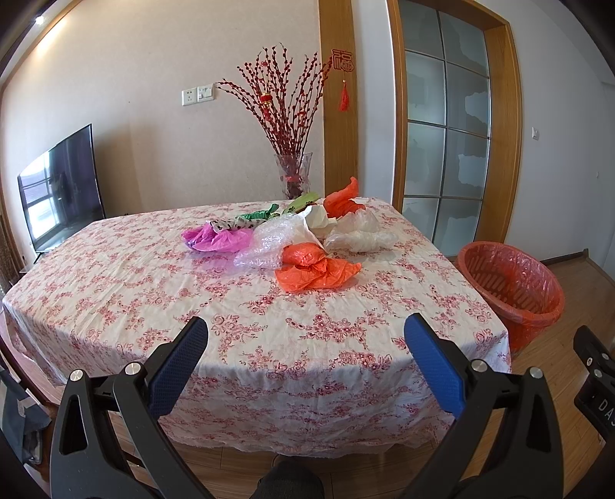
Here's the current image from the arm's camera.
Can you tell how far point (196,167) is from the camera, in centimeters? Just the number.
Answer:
105.4
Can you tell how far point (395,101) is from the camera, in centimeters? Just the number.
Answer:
93.7
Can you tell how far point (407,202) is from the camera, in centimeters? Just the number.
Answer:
150.7
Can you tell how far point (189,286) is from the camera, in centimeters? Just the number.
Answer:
33.8
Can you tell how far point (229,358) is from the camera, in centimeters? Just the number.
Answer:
22.4
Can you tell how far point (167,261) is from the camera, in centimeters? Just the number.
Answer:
40.8
